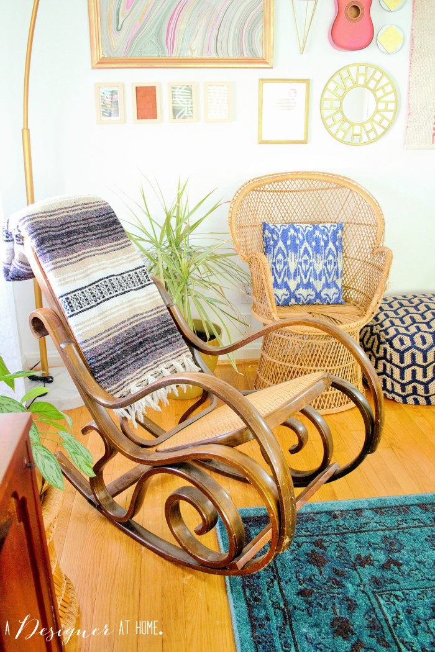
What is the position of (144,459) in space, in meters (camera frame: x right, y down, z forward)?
(-0.20, 0.37, 1.50)

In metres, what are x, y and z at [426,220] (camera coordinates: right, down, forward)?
(1.17, -0.59, 3.03)

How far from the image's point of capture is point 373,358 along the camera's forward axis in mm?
2701

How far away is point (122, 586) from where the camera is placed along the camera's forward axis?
1.58 meters

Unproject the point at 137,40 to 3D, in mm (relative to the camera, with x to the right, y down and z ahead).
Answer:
(-394, -1397, 2641)

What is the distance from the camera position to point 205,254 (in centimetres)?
244

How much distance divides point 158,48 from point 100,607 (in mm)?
2449

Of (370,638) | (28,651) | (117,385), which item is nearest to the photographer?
(28,651)

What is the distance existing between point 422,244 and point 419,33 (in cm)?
108

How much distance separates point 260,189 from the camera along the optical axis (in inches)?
109

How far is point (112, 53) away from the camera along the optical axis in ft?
8.66

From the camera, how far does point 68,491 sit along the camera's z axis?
1.98 metres

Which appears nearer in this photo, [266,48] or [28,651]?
[28,651]

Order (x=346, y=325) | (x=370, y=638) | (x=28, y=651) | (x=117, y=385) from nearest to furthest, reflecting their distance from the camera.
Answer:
(x=28, y=651)
(x=370, y=638)
(x=117, y=385)
(x=346, y=325)

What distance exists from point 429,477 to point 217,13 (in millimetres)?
2337

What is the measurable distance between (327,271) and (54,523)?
1.82 m

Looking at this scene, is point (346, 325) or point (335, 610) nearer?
point (335, 610)

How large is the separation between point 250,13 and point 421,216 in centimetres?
139

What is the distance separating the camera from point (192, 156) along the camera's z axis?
2836 mm

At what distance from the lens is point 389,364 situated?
2621mm

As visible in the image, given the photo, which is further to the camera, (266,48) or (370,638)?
(266,48)

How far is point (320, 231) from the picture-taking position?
269 cm

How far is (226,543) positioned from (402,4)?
8.66 ft
